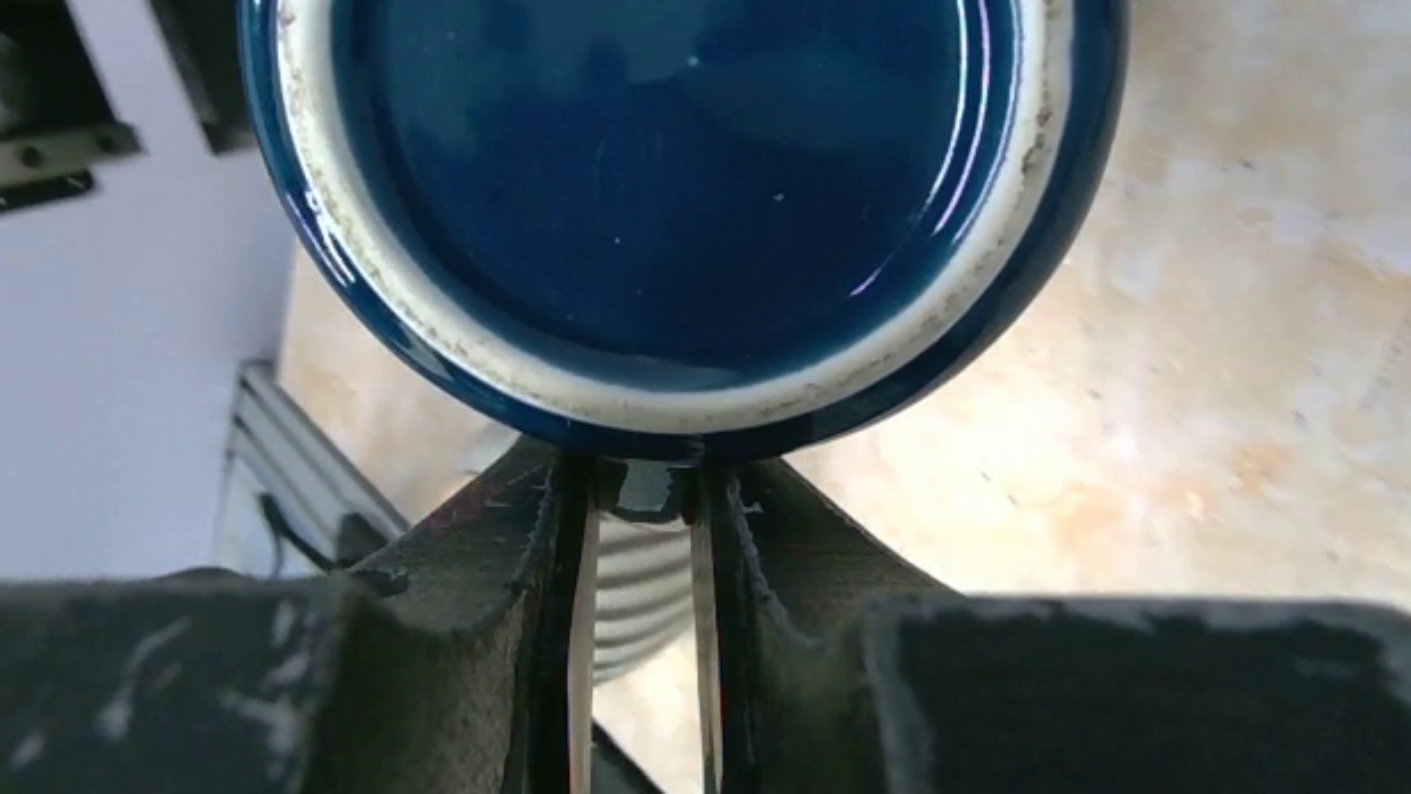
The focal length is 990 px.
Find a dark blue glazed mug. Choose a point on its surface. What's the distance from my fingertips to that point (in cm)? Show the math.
Where the fingertips would meet: pixel (653, 392), depth ≈ 14.9 cm
Dark blue glazed mug: pixel (689, 26), depth ≈ 8.8 cm
Forward = object depth - fingertip depth = 8.8 - 14.9 = -6.1 cm
Right of the fingertips ≈ 0.5 cm
Down from the fingertips ≈ -4.1 cm
Straight-line distance = sqrt(forward^2 + right^2 + down^2) = sqrt((-6.1)^2 + 0.5^2 + (-4.1)^2) = 7.4 cm
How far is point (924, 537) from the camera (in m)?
0.298
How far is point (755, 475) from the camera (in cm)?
10.1
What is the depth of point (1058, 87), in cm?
8.6
